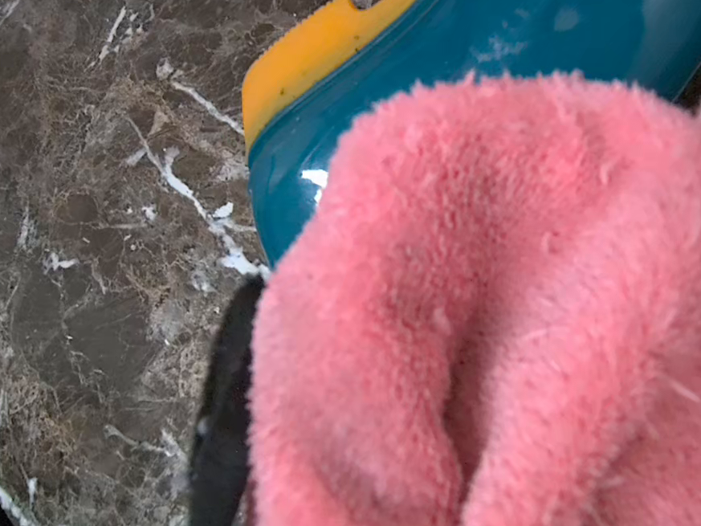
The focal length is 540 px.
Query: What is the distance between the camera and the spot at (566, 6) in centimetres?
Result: 15.1
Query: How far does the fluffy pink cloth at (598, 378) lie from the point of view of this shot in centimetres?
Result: 6.7
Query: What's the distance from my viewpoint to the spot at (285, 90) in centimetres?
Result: 20.6
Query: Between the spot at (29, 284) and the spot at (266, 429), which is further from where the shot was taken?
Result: spot at (29, 284)
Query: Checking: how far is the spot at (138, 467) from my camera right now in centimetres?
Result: 26.6
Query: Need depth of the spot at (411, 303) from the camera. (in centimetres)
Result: 7.7
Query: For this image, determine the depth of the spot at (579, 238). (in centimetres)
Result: 7.6
